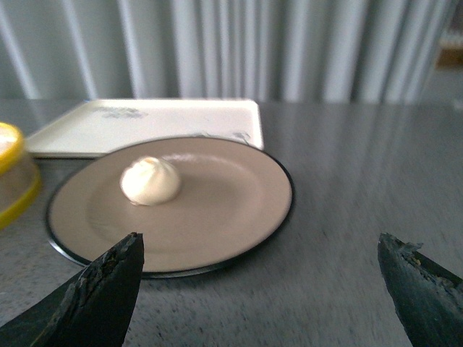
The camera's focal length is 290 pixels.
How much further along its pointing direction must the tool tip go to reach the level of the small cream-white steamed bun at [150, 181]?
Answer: Something like 0.159 meters.
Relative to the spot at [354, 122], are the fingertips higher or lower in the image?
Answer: In the image, the fingertips appear lower than the spot at [354, 122].
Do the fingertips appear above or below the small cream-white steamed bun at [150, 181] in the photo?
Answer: The fingertips appear below the small cream-white steamed bun at [150, 181] in the photo.
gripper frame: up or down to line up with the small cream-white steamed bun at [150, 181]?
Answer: It's down.
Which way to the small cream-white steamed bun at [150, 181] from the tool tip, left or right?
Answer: Easy: left.
